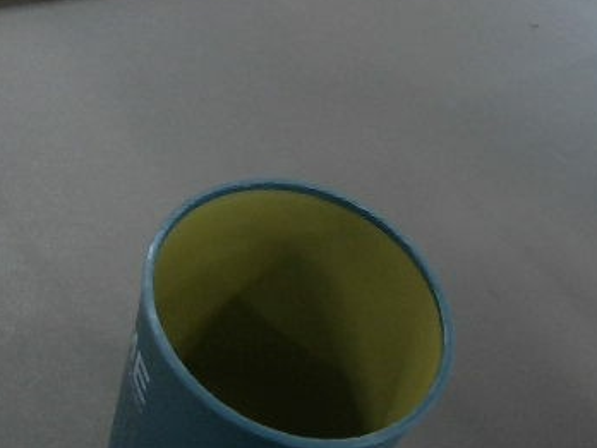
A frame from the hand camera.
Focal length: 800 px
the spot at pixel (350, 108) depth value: 43.5 cm.
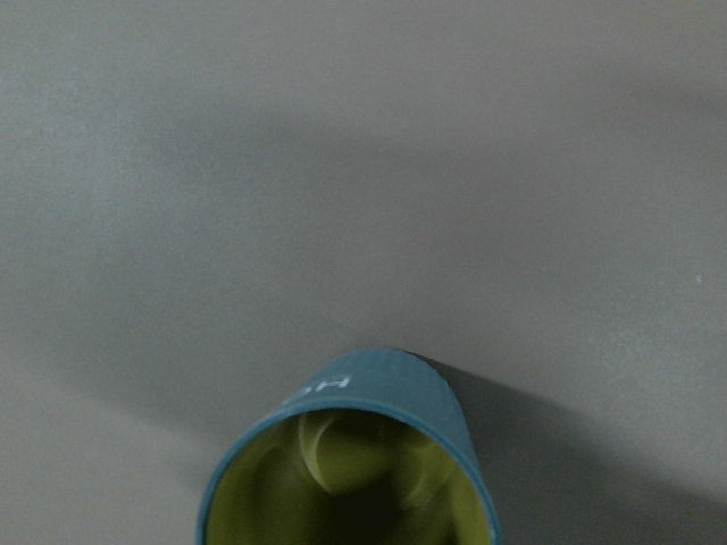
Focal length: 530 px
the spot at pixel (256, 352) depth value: 23.8 cm.
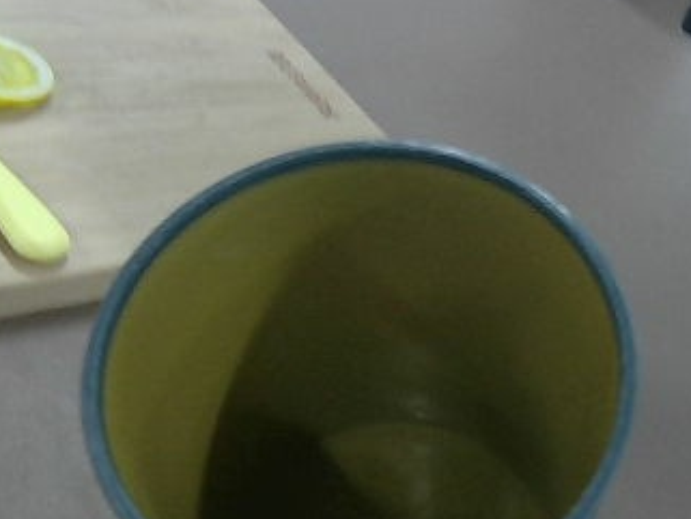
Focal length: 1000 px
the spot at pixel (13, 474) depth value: 35.4 cm.
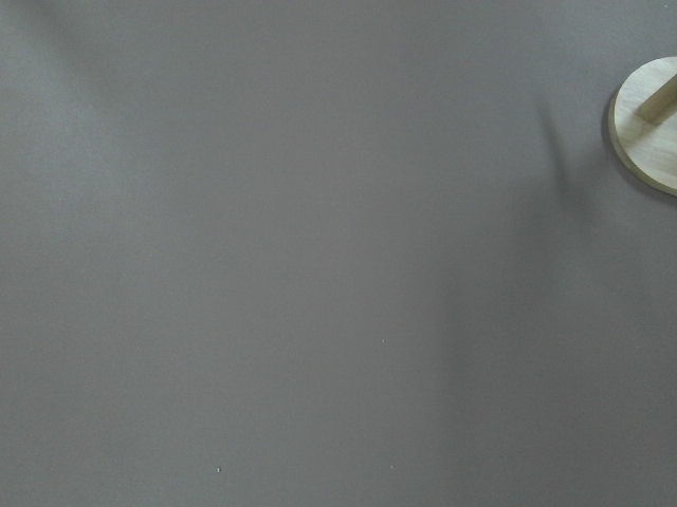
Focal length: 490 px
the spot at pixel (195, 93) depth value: 44.9 cm.
